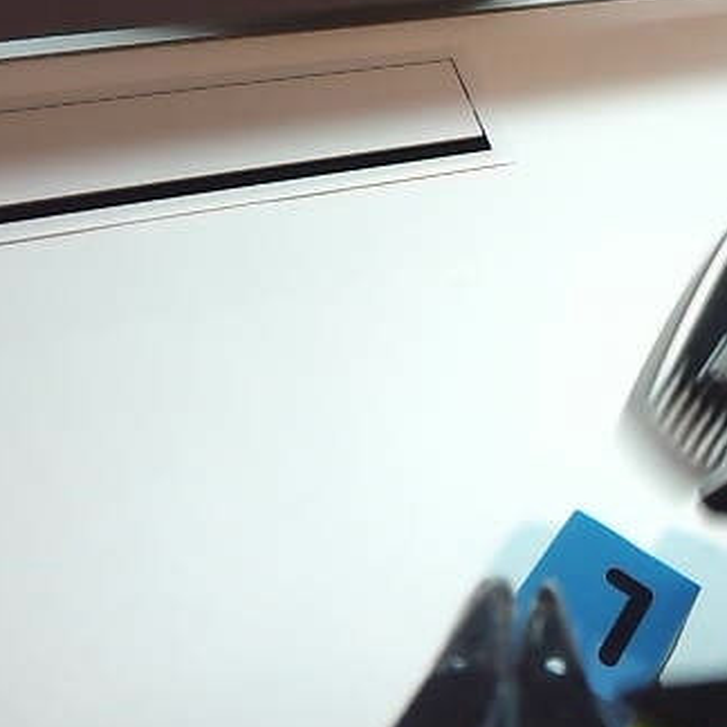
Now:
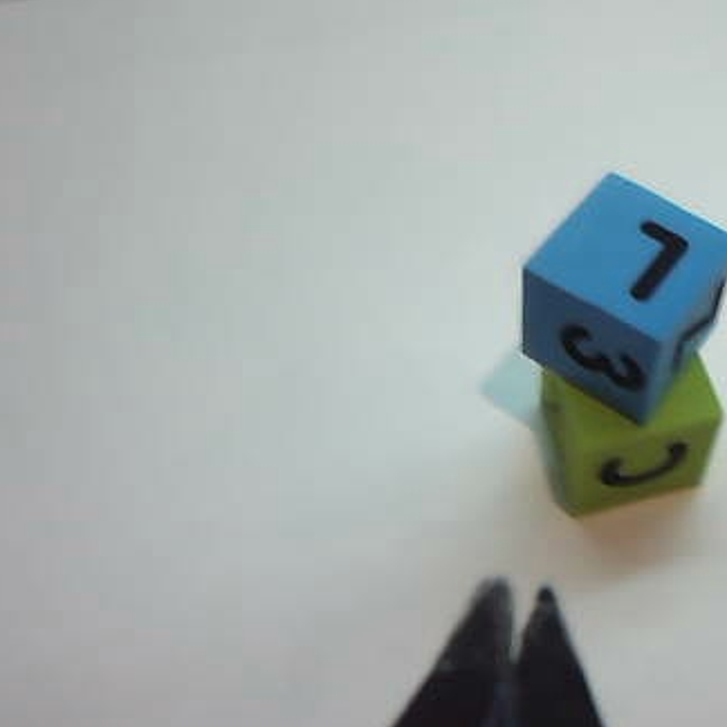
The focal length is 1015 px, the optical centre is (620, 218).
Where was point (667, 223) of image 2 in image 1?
[629, 556]
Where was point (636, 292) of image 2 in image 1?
[601, 638]
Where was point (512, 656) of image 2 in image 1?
on the gripper
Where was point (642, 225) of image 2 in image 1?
[606, 560]
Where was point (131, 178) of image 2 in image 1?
[95, 448]
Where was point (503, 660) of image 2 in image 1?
on the gripper
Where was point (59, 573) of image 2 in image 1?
out of view
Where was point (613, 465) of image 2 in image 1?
out of view
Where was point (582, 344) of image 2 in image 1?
hidden
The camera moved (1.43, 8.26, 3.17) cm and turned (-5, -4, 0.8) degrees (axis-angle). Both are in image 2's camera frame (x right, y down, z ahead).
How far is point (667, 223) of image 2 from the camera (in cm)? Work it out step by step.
Match in image 1: (629, 556)
Lens distortion: small
Without the rotation = (629, 556) rotated by (5, 4, -0.8) degrees = (703, 460)
Shift in y = 460 - 223 = 237 px
Pixels from centre = 460 - 218 = 242 px
Depth = (focal length * move down - pixels from centre * move ahead) / shift = (1015 * 8.26 - 242 * 3.17) / 237 = (8383.9 - 767.14) / 237 = 7616.76 / 237 = 32.1 cm
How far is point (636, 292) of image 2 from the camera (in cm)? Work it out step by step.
Match in image 1: (601, 638)
Lens distortion: small
Without the rotation = (601, 638) rotated by (5, 4, -0.8) degrees = (677, 538)
Shift in y = 538 - 292 = 246 px
Pixels from centre = 538 - 218 = 320 px
Depth = (focal length * move down - pixels from centre * move ahead) / shift = (1015 * 8.26 - 320 * 3.17) / 246 = (8383.9 - 1014.4) / 246 = 7369.5 / 246 = 30.0 cm
